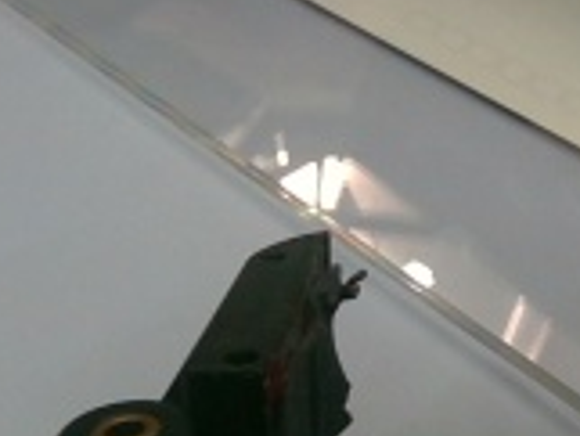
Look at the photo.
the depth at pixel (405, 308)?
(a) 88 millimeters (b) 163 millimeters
b
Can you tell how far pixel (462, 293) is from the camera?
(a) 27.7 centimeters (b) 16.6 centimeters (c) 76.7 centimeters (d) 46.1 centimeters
b
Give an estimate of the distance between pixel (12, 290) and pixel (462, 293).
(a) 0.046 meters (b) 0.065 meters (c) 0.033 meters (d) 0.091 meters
d
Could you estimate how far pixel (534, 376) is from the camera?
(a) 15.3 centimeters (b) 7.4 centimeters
a
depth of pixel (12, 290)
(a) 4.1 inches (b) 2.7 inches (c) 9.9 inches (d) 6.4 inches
d
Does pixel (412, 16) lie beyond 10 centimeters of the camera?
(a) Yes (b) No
a
